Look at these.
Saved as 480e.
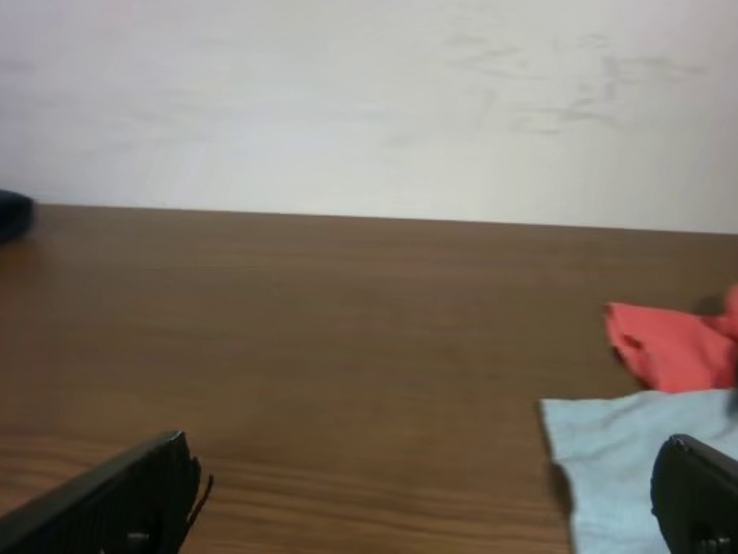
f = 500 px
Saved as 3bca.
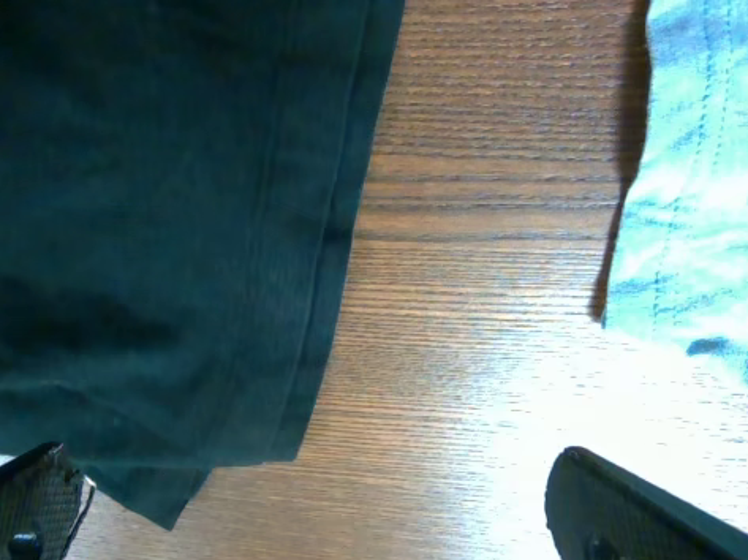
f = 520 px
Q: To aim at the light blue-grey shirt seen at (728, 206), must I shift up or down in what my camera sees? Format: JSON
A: {"estimate": "up"}
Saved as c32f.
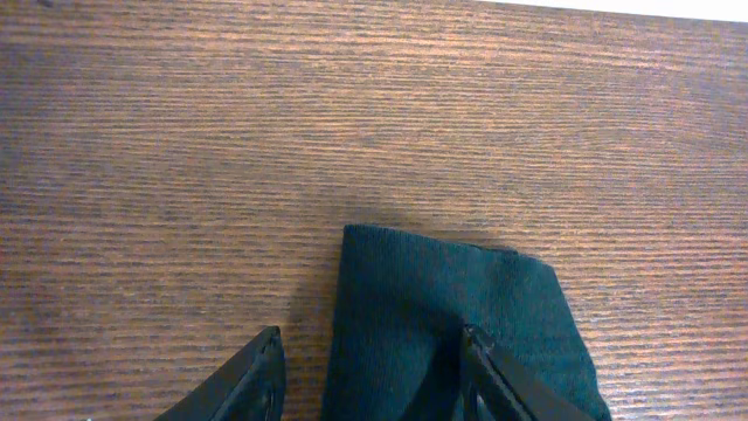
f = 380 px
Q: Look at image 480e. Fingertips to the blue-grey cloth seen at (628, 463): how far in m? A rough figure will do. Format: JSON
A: {"estimate_m": 0.24}
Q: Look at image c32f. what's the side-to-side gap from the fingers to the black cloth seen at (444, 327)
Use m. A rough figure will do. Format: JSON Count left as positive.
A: {"left_m": -0.02}
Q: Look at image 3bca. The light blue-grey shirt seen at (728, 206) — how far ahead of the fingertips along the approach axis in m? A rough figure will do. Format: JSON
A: {"estimate_m": 0.08}
